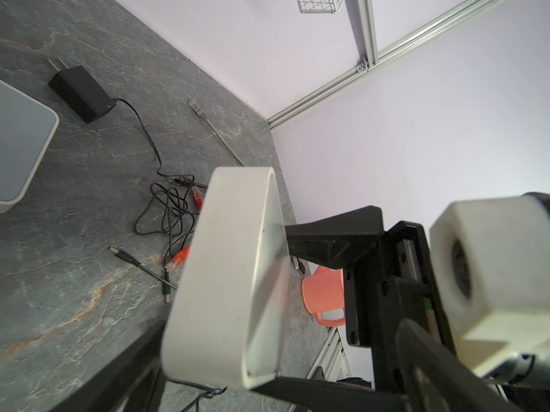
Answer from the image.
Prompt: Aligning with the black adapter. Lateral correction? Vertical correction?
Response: Left by 22.4 cm; up by 8.3 cm

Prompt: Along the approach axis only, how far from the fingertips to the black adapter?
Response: 22.4 cm

